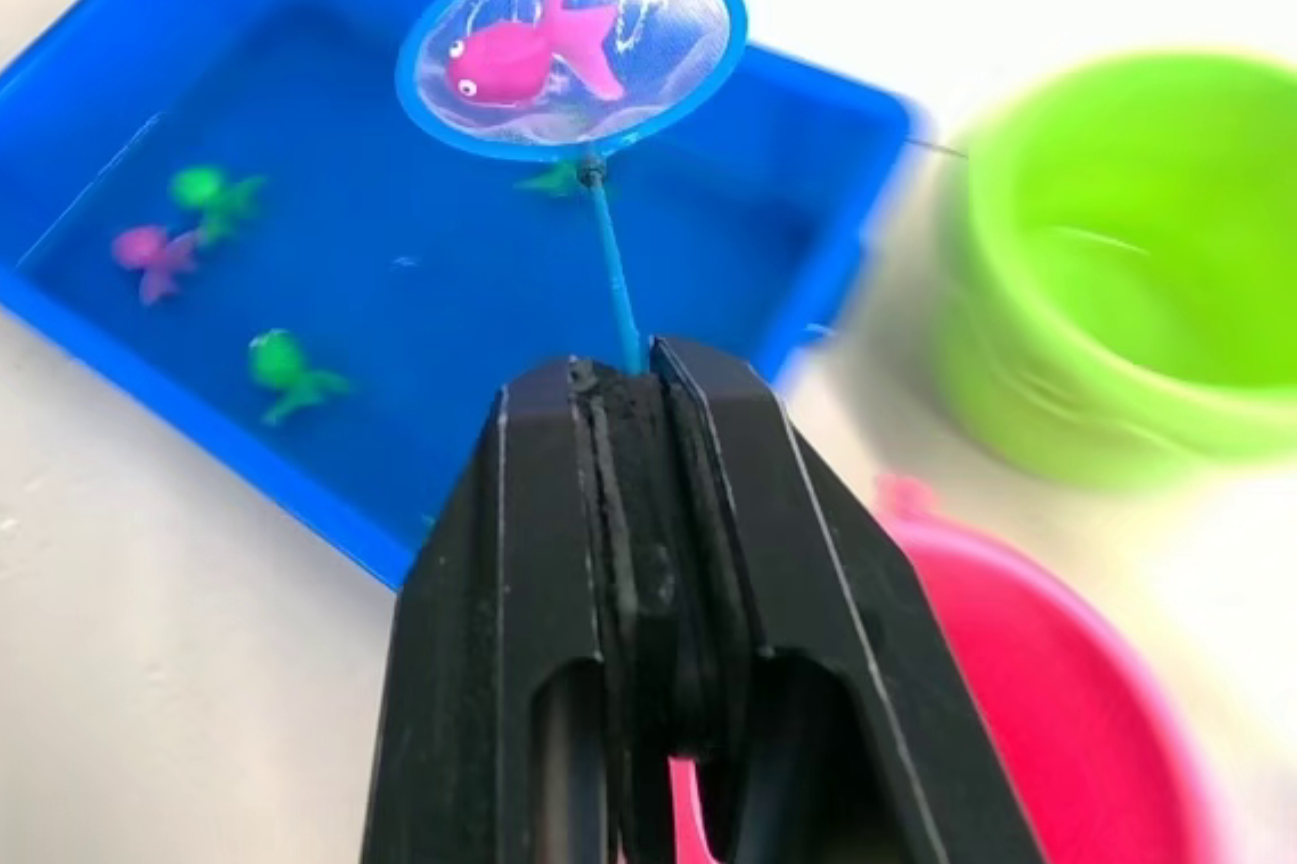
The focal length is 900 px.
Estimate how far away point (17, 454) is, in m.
0.327
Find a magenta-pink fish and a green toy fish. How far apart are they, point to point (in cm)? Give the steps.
Magenta-pink fish: at (144, 249), depth ≈ 34.0 cm
Green toy fish: at (276, 356), depth ≈ 30.6 cm
Difference across the image ≈ 7.4 cm
Depth difference = 34.0 − 30.6 = 3.4 cm
Distance = √(difference across the image² + depth difference²) = √(7.4² + 3.4²) = 8.1 cm
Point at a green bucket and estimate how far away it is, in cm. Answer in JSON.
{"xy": [1131, 174], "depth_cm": 27.0}
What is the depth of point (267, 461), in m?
0.244
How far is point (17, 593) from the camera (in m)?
0.304
